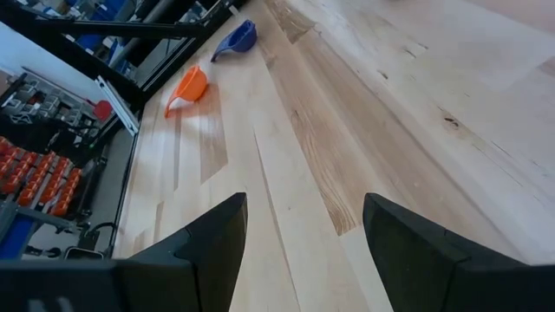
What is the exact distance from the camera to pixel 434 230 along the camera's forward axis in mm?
74

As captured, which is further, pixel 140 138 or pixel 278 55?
pixel 140 138

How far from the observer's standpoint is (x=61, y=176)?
122.41 inches

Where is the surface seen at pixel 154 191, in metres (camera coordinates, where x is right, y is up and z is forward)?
(-0.184, -0.046, 0.408)

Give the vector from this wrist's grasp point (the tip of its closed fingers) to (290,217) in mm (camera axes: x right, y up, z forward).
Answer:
(-3, -28, 120)

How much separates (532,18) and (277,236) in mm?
232

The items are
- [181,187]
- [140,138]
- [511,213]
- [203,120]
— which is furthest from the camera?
[140,138]

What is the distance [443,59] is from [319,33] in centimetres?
16.7

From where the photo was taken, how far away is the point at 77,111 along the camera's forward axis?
11.649 ft

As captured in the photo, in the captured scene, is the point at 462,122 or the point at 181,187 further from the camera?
the point at 181,187

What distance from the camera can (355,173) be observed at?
0.689 feet

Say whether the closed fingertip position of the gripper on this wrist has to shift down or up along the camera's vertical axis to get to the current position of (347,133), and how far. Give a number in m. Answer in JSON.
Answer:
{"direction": "up", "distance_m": 0.042}

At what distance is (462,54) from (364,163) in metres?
0.106

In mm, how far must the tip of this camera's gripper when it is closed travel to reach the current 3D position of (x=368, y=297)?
91

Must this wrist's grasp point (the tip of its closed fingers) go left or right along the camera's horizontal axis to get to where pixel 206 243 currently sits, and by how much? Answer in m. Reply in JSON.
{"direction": "left", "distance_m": 0.028}

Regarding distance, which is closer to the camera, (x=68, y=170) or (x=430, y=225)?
(x=430, y=225)

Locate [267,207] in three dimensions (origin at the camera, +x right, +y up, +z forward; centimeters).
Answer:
(-1.2, -4.2, 25.1)

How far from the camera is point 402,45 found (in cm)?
24.4

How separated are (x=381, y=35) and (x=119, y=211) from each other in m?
0.456

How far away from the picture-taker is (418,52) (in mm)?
229

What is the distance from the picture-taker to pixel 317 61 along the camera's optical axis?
1.025 ft

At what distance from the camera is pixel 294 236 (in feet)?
0.712

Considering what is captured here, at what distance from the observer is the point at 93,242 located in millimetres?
400

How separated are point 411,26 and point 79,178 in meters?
3.936

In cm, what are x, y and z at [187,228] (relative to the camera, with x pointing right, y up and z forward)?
(-2.5, -1.8, 7.5)

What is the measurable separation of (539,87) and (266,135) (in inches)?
8.64

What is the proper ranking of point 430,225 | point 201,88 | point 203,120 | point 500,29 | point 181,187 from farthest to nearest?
point 201,88
point 203,120
point 181,187
point 500,29
point 430,225
